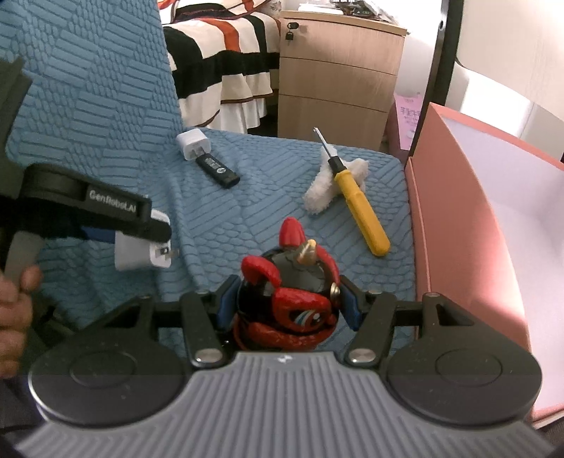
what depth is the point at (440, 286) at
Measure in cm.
roughly 17.0 centimeters

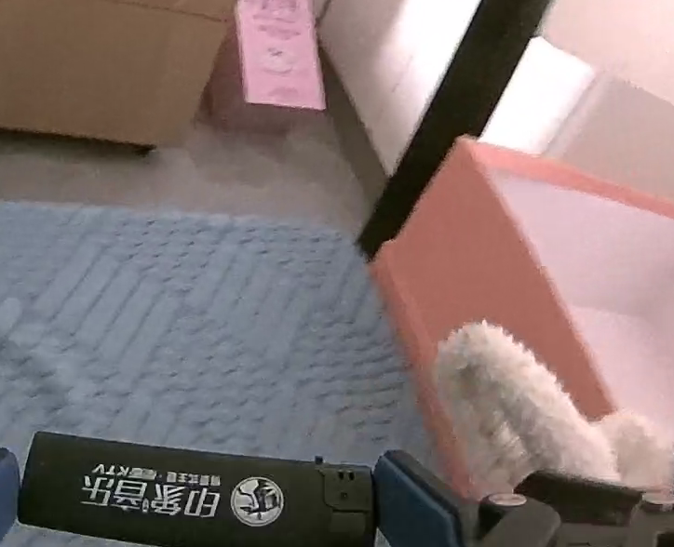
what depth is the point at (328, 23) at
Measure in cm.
roughly 141.6 centimeters

